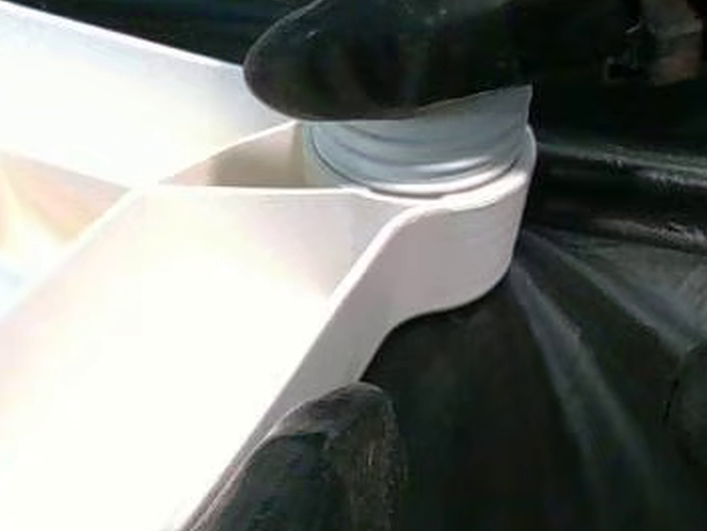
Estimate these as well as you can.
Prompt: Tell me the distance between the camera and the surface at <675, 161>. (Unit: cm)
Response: 22.6

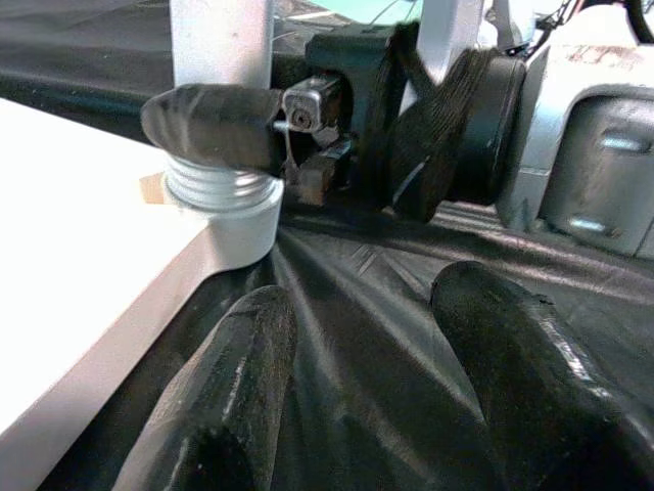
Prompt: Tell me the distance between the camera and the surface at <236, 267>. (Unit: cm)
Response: 19.7

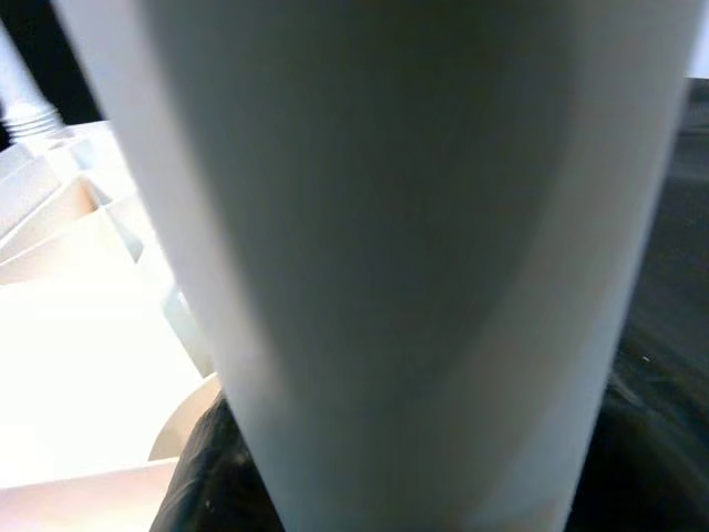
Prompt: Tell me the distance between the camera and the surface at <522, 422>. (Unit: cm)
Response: 6.3

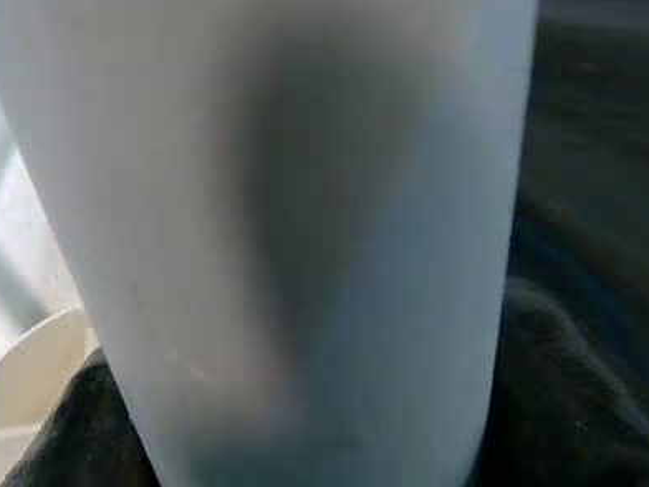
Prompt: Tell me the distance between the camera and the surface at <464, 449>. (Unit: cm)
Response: 6.4

